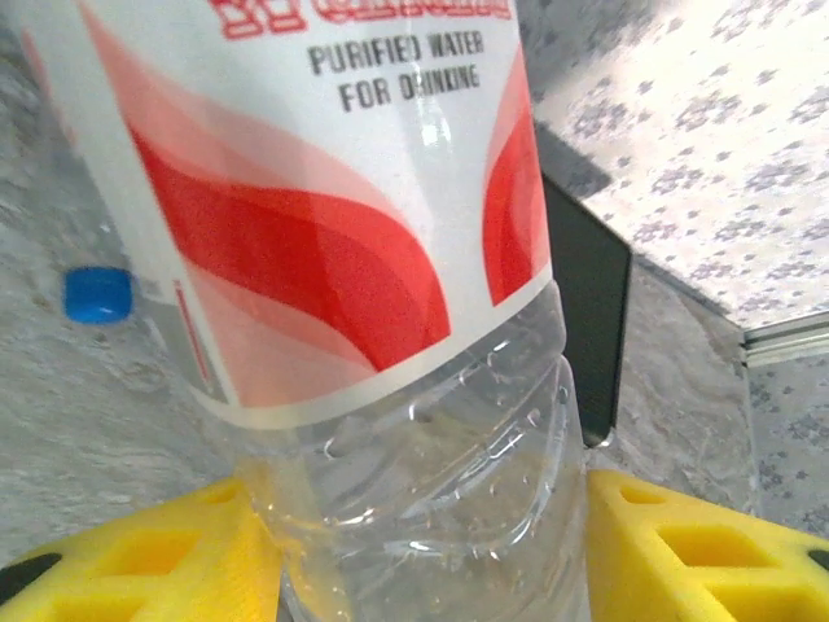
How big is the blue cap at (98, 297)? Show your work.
Physical size ≈ 2.9 cm
Edges: (98, 267), (98, 324)
Size in pixels = 324 - 267 = 57 px
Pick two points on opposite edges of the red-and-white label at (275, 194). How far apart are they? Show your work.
Physical size ≈ 5.2 cm
Edges: (115, 218), (534, 157)
Size in pixels = sqrt((534 - 115)^2 + (218 - 157)^2) = 423 px
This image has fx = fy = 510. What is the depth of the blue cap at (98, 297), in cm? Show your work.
Depth = focal length * physical size / size in pixels = 510 * 2.9 / 57 = 25.9 cm
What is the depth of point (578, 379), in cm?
38.9
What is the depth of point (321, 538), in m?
0.071
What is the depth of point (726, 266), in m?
0.619
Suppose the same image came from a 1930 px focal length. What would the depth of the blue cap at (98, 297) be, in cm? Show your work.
Depth = focal length * physical size / size in pixels = 1930 * 2.9 / 57 = 98.2 cm
